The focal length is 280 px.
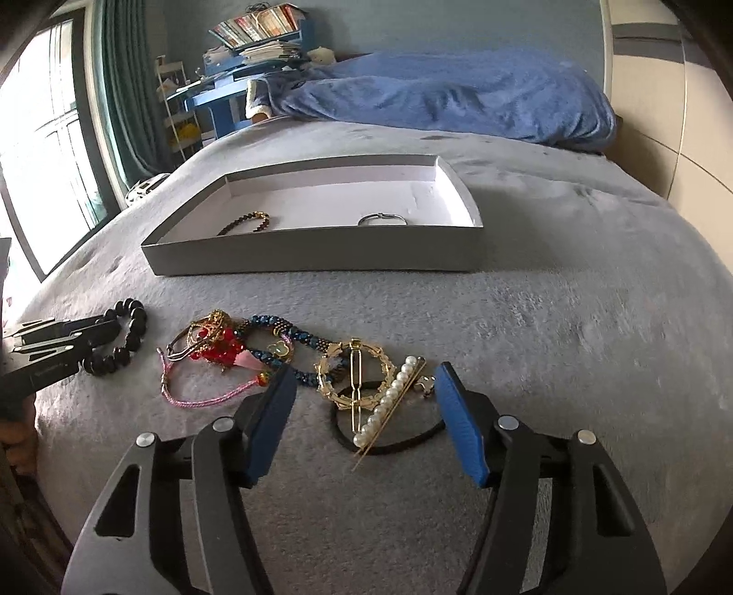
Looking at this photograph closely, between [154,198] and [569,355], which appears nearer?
[569,355]

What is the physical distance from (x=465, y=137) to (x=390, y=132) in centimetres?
19.7

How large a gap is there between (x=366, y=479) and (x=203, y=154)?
0.800 m

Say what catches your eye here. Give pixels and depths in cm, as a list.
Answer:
- pearl hairpin (390, 402): 12.4 cm
- grey tray (311, 259): 19.9 cm

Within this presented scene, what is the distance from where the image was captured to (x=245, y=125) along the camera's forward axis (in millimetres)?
1606

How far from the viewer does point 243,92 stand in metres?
1.176

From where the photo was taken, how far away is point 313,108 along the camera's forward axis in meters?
0.862

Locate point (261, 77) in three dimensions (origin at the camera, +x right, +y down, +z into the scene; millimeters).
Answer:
(-413, -913, 828)

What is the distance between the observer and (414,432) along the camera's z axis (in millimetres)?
115

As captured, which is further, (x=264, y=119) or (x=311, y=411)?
(x=264, y=119)

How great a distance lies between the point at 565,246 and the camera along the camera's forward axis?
22.0 centimetres

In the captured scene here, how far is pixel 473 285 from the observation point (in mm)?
186

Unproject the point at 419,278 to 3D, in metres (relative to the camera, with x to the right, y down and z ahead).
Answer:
(0.040, -0.015, 0.195)

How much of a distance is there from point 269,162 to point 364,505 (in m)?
0.559

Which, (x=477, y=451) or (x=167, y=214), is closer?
(x=477, y=451)

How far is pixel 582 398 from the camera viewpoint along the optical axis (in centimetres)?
11.2

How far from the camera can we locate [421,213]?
10.38 inches

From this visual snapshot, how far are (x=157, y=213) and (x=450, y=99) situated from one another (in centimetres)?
91.4
